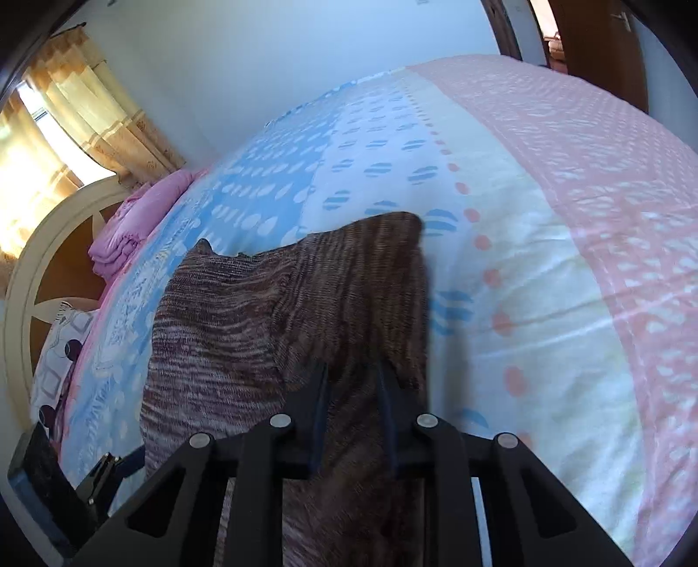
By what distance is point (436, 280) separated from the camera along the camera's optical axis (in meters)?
0.16

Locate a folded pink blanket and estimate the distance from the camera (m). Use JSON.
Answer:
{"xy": [135, 227], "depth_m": 0.776}

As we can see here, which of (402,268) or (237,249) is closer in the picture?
(402,268)

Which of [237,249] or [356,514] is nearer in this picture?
[356,514]

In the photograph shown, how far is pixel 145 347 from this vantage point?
0.30 m

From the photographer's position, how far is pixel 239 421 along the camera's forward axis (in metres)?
0.12

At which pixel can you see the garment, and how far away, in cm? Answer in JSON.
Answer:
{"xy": [349, 297], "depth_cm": 13.3}

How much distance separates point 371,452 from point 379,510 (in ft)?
0.09

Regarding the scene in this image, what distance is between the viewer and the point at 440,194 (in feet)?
0.65

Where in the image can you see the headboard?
(39, 271)

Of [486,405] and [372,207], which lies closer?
[486,405]

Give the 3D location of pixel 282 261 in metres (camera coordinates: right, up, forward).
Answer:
(-0.047, 0.027, 0.176)

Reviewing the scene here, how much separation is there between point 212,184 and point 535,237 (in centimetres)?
78.4

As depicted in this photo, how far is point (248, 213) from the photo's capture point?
354 mm

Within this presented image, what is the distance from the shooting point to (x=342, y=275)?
0.14m

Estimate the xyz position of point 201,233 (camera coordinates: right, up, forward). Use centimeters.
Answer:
(-27.6, 12.2, 42.7)

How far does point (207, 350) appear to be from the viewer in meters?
0.14

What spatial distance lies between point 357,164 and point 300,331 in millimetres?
235

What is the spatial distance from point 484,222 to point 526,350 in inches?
3.81

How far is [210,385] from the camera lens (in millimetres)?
135
